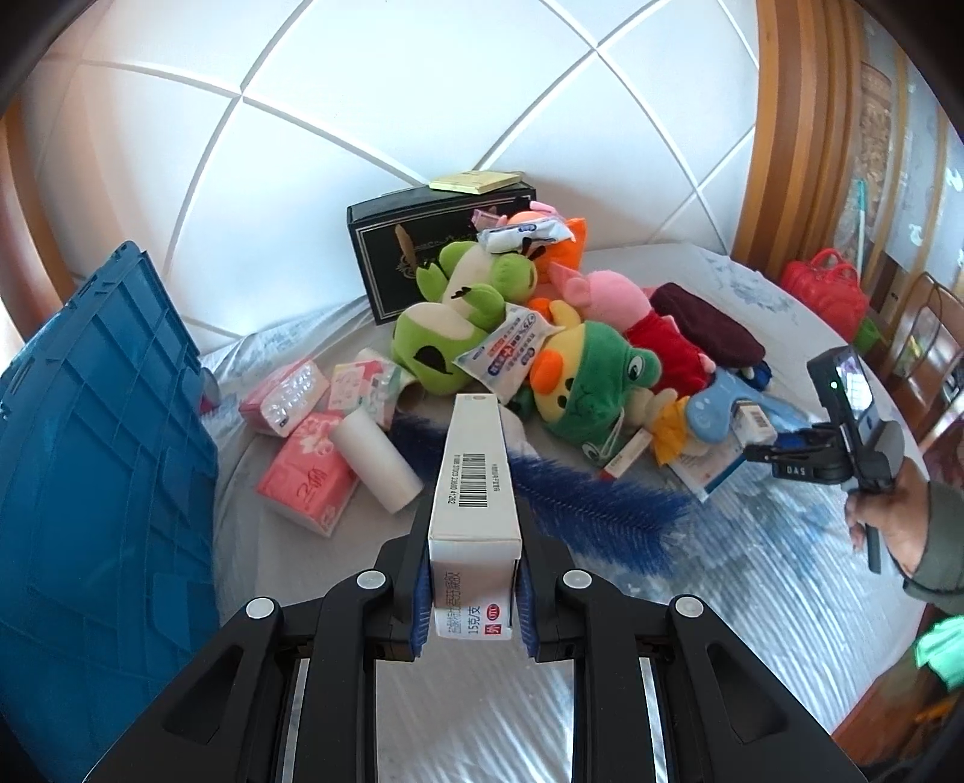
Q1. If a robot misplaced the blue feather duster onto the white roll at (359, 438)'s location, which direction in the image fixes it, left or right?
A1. right

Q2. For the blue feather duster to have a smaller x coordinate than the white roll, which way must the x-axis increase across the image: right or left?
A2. left

